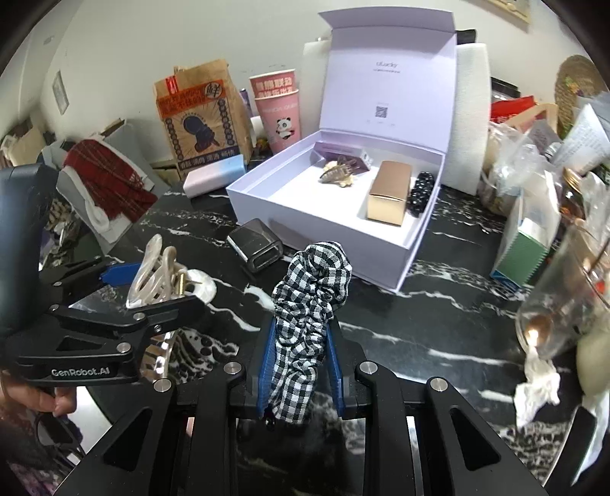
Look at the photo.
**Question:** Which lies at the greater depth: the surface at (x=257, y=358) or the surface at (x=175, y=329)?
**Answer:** the surface at (x=175, y=329)

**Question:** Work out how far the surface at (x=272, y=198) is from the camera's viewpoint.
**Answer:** 0.338 m

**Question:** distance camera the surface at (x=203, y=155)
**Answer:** 0.410 m

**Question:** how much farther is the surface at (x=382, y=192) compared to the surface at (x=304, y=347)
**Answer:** 0.145 m

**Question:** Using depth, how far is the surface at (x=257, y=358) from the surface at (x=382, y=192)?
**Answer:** 0.231 m

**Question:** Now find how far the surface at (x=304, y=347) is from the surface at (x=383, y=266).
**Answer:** 0.123 m

